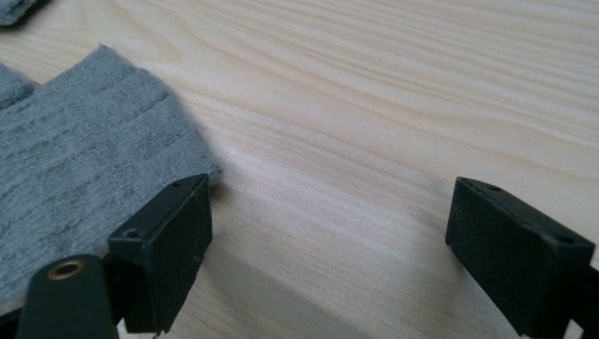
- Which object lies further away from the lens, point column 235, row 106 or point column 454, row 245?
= point column 235, row 106
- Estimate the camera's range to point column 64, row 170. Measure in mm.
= 94
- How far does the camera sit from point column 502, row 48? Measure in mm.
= 148
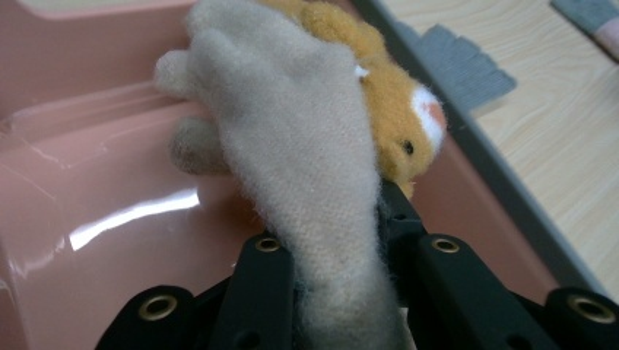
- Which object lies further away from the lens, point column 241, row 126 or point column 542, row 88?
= point column 542, row 88
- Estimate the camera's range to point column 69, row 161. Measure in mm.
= 166
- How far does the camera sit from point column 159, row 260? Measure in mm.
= 159
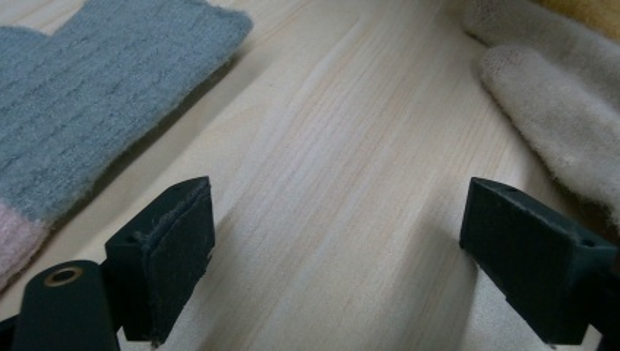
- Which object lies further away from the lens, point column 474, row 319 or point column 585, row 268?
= point column 474, row 319
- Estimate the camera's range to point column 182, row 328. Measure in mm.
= 91
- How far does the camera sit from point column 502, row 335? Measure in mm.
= 90
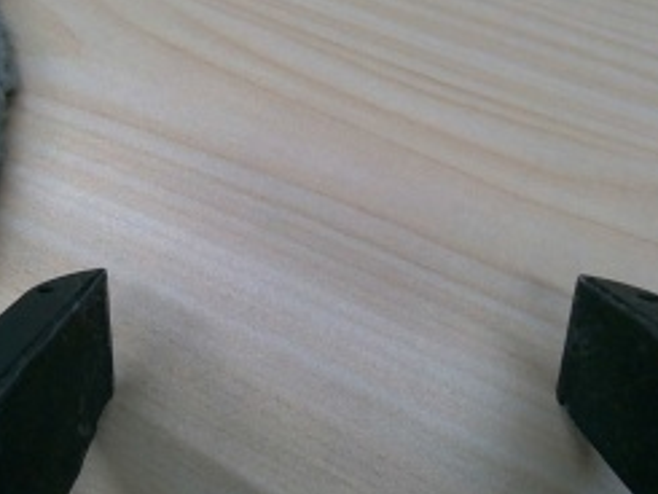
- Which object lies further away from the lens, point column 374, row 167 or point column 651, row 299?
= point column 374, row 167
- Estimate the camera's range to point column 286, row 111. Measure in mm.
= 135
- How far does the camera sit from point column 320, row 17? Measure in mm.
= 152
